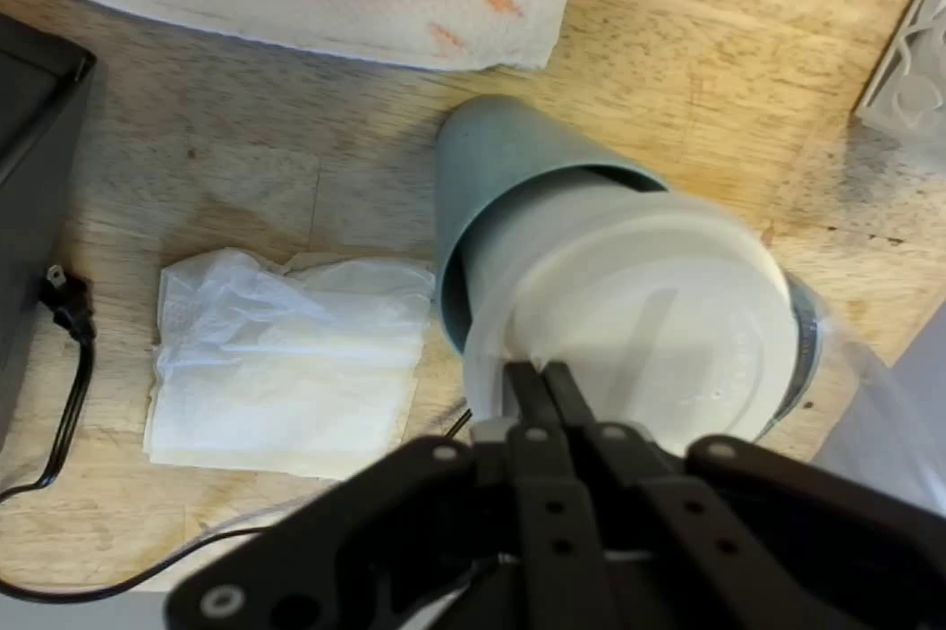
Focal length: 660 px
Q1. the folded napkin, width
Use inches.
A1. 5.8

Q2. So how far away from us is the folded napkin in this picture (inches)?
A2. 14.6

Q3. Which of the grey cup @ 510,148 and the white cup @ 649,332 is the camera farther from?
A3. grey cup

